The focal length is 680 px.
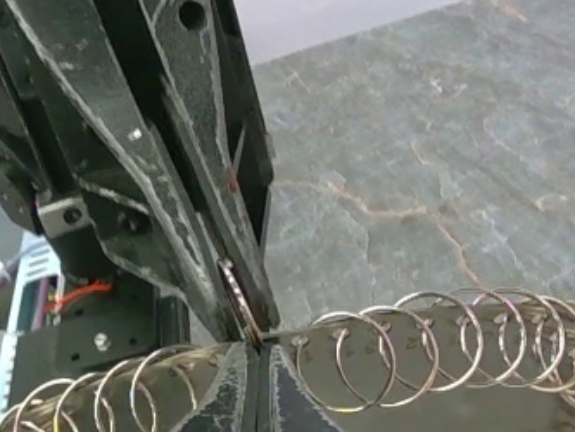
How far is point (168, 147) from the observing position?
16.7 cm

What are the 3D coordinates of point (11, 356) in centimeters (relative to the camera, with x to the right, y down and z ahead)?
(-19.1, 9.7, 45.5)

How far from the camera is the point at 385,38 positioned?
657 mm

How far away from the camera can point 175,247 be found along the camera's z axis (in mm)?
156

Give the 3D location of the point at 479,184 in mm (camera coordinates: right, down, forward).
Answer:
(132, -21, 473)

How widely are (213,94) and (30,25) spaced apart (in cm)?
4.8

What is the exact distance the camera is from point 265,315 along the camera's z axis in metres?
0.151

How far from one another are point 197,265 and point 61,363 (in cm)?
31.5

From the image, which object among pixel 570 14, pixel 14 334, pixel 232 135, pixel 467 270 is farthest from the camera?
pixel 570 14

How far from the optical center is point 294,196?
20.18 inches

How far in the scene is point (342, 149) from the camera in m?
0.541

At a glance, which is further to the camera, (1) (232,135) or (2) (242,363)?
(1) (232,135)

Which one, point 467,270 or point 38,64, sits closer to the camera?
point 38,64

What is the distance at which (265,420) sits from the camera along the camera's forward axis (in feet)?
0.333

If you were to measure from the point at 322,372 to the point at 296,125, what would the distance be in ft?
1.422

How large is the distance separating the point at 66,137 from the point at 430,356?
119 mm

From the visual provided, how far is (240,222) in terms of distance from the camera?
0.157 m

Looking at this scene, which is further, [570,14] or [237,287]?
[570,14]

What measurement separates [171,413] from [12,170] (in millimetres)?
267

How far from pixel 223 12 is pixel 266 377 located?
0.129 m

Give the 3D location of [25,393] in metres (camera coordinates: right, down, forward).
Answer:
(-0.169, 0.114, 0.422)

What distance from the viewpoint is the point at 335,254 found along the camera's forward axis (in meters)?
0.456

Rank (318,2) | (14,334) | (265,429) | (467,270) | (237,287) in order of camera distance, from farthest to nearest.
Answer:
(318,2)
(14,334)
(467,270)
(237,287)
(265,429)
